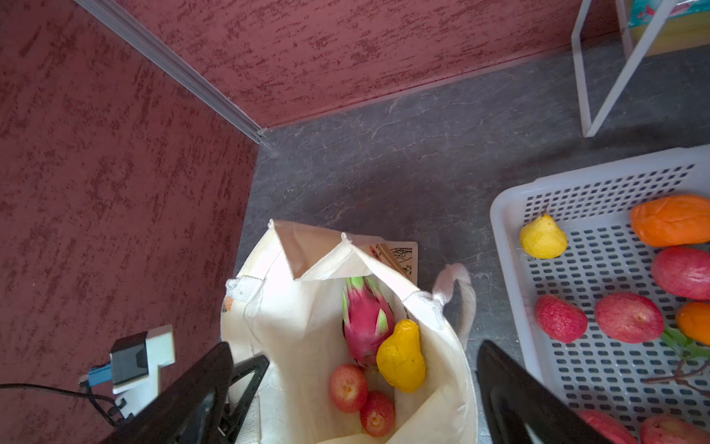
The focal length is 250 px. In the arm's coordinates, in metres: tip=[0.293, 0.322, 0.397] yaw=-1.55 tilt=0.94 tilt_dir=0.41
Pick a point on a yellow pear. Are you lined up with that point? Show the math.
Yellow pear: at (401, 357)
Where the gripper would land if it went straight down: (456, 328)
Gap right in the image ≈ -0.066 m
Gap up in the image ≈ -0.033 m
Image right, in the arm's axes = (cos(yaw), sin(yaw)) = (cos(-1.55), sin(-1.55)) = (0.021, -1.000)
Image up, in the arm's axes = (-sin(yaw), cos(yaw)) = (1.000, 0.021)
Move = gap right × image right + gap up × image up = -0.066 × (0.021, -1.000) + (-0.033) × (1.000, 0.021) = (-0.034, 0.065) m
Target = tip + move = (0.293, 0.322) + (-0.034, 0.065) = (0.259, 0.387) m
Length of the move = √((-0.034)² + 0.065²) = 0.073 m
Lined up (within 0.02 m)? 0.073 ≥ 0.02, so no
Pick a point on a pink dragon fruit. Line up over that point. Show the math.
Pink dragon fruit: at (365, 319)
Where the gripper would land if it went straight down: (456, 328)
Gap right in the image ≈ -0.121 m
Gap up in the image ≈ 0.014 m
Image right, in the arm's axes = (cos(yaw), sin(yaw)) = (cos(-1.55), sin(-1.55)) = (0.021, -1.000)
Image up, in the arm's axes = (-sin(yaw), cos(yaw)) = (1.000, 0.021)
Move = gap right × image right + gap up × image up = -0.121 × (0.021, -1.000) + 0.014 × (1.000, 0.021) = (0.011, 0.121) m
Target = tip + move = (0.293, 0.322) + (0.011, 0.121) = (0.304, 0.443) m
Length of the move = √(0.011² + 0.121²) = 0.121 m
Lined up before moving (within 0.02 m)? 0.121 ≥ 0.02, so no
